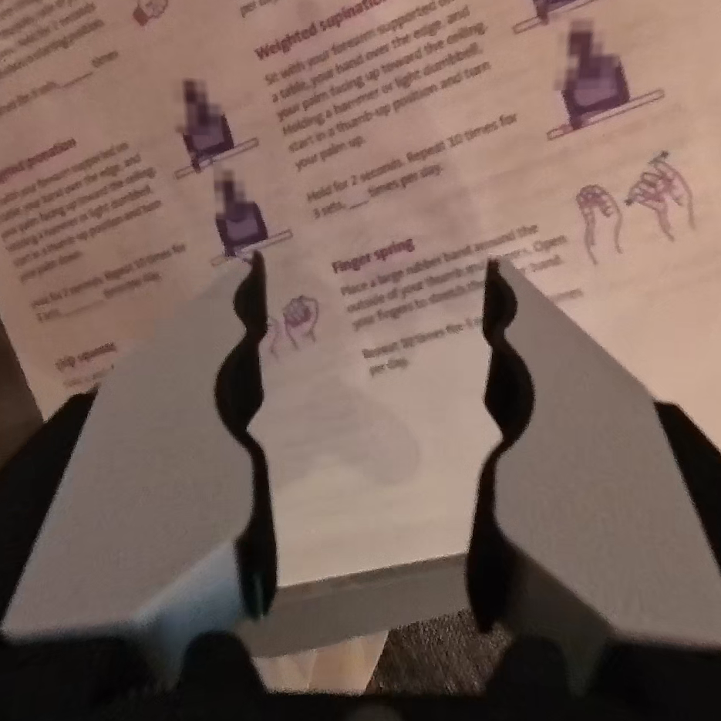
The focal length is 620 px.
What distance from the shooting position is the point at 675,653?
0.062m

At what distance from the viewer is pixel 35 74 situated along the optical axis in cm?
18.1

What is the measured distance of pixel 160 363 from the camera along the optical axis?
99mm

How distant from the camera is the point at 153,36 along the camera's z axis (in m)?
0.168

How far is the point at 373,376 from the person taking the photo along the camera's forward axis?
0.174m

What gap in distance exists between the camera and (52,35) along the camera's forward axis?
17.7 centimetres

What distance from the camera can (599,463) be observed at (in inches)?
3.19
